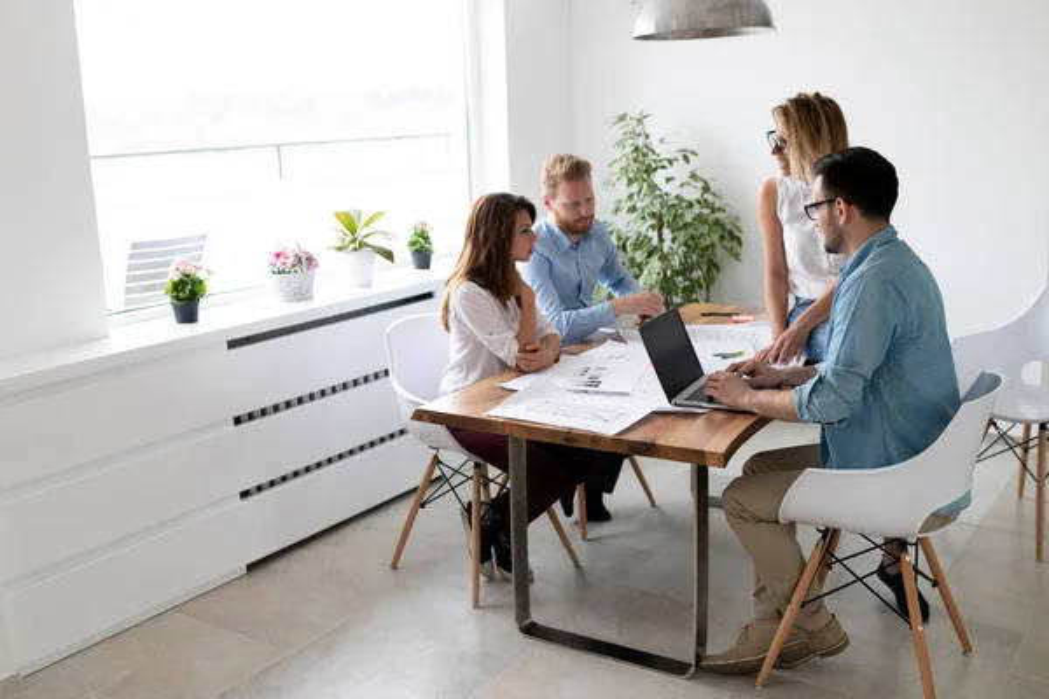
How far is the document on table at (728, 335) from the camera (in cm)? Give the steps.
Opposite edges: (691, 339), (771, 336)
Physical size ≈ 27.9 cm
Size in pixels = √((771 - 691)² + (339 - 336)²) = 80 px
Focal length ≈ 1120 px
Depth = focal length · physical size / size in pixels = 1120 · 27.9 / 80 = 390.6 cm
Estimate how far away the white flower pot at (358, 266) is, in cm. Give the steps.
Opposite edges: (362, 249), (362, 288)
Physical size ≈ 16.2 cm
Size in pixels = 288 - 249 = 39 px
Depth = focal length · physical size / size in pixels = 1120 · 16.2 / 39 = 465.2 cm
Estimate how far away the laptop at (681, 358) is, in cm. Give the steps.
Opposite edges: (666, 310), (711, 409)
Physical size ≈ 30.7 cm
Size in pixels = √((711 - 666)² + (409 - 310)²) = 109 px
Depth = focal length · physical size / size in pixels = 1120 · 30.7 / 109 = 315.4 cm
